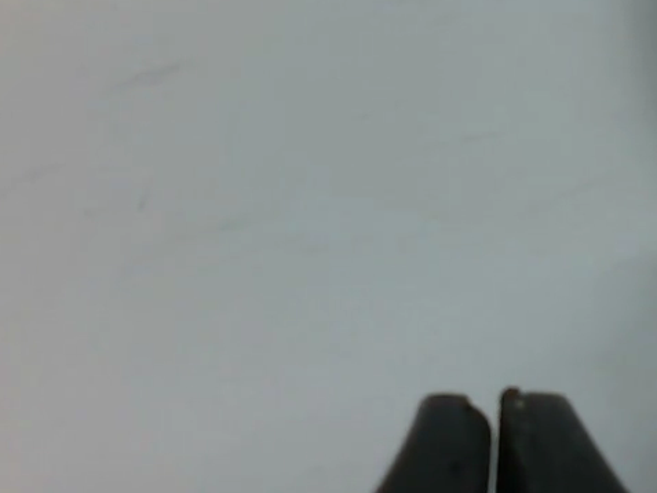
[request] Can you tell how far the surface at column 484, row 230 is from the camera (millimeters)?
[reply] approx. 309 mm
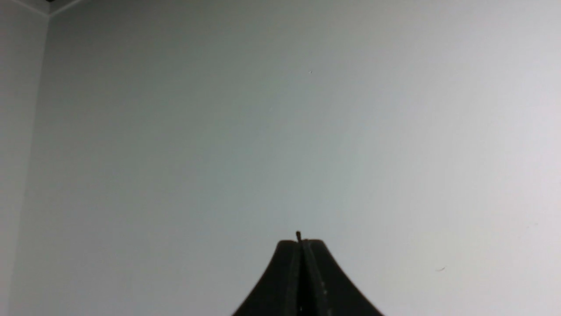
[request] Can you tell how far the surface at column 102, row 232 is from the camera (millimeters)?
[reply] approx. 600 mm
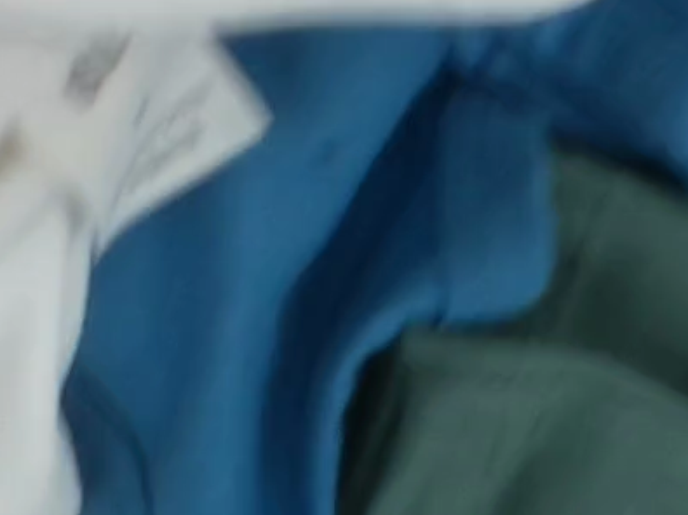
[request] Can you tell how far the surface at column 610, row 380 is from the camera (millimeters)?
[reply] approx. 215 mm
